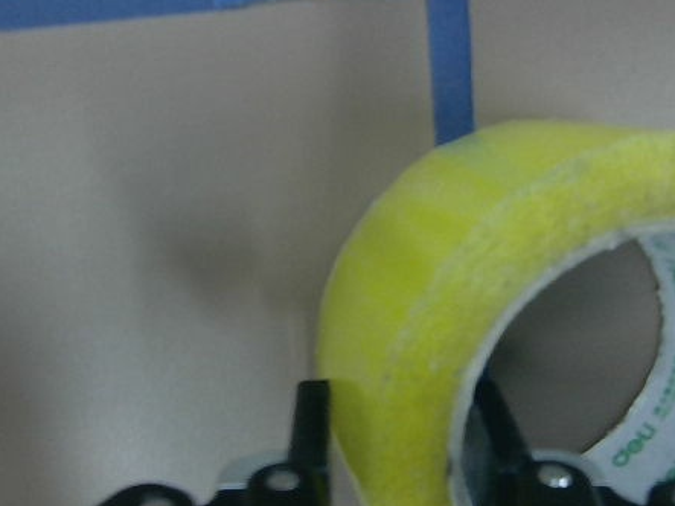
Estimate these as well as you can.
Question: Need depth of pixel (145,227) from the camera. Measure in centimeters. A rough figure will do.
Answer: 15cm.

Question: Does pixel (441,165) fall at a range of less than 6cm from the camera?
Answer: No.

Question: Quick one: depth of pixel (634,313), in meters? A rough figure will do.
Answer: 0.18m.

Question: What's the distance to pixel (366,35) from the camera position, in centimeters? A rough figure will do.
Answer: 15cm.

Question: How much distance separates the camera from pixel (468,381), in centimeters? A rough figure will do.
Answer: 12cm.

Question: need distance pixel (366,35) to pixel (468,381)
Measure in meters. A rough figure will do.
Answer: 0.08m.

